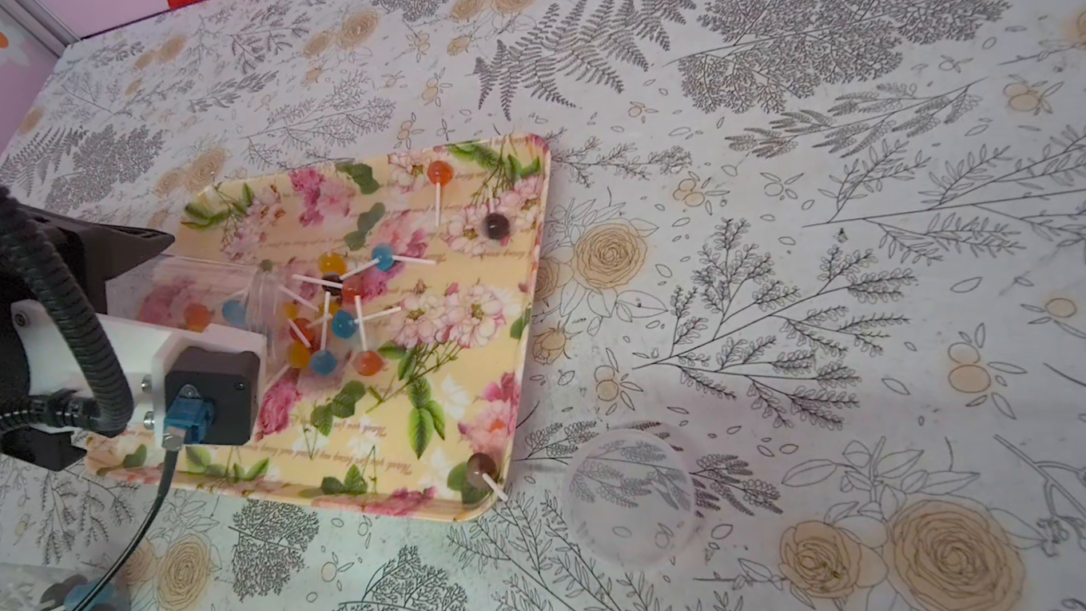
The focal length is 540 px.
The lid at <628, 501> is approximately 0.056 m in width.
From the lens, the floral tray is about 0.292 m away.
